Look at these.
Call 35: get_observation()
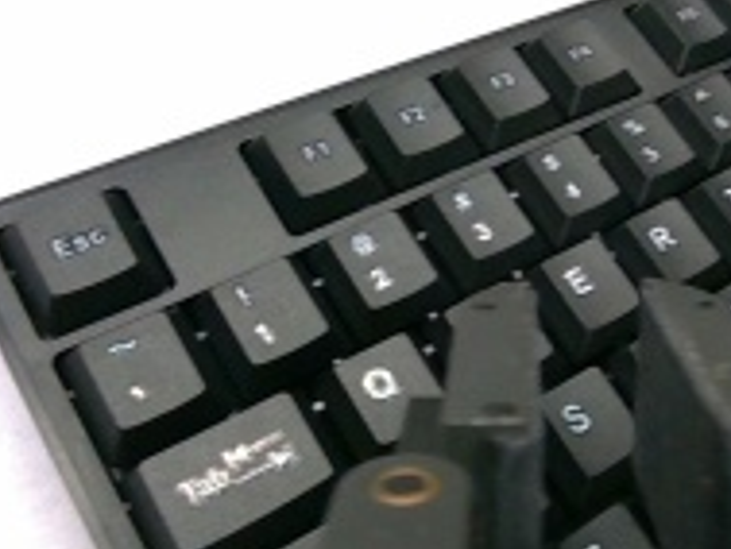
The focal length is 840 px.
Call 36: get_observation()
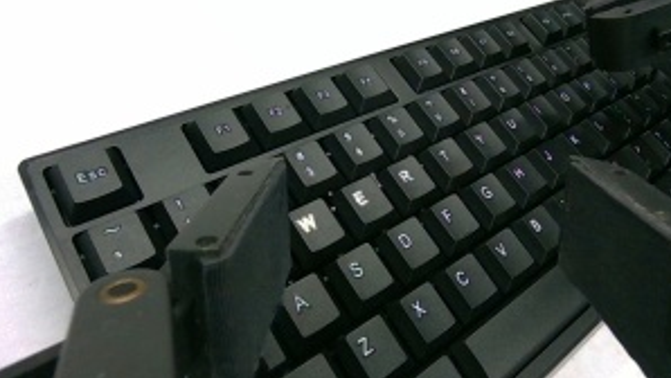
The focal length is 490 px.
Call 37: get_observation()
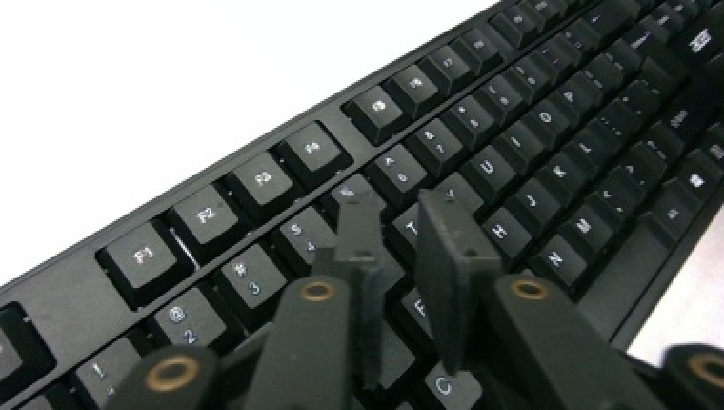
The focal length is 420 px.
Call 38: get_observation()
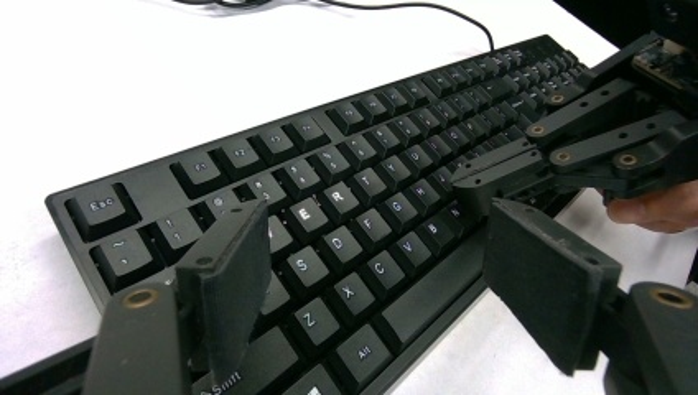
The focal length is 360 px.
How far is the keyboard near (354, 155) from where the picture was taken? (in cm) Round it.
18 cm
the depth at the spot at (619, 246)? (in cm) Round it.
24 cm
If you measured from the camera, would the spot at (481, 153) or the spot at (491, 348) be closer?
the spot at (491, 348)
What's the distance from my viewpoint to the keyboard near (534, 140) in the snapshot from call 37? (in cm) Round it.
15 cm
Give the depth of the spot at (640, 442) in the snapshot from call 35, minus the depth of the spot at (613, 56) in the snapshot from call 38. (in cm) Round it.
-7 cm
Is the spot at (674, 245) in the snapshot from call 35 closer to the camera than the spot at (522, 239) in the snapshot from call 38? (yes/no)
no
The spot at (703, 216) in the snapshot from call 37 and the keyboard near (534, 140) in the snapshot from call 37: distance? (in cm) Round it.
8 cm
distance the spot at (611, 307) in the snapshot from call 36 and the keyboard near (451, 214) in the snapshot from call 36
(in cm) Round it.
8 cm
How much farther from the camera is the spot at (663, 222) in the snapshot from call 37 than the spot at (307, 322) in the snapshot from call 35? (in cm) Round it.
3 cm
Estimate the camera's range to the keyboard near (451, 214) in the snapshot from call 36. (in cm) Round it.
16 cm
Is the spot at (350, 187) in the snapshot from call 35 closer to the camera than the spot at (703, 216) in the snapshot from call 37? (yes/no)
yes
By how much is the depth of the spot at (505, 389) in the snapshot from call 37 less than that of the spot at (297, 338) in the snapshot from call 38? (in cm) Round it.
6 cm
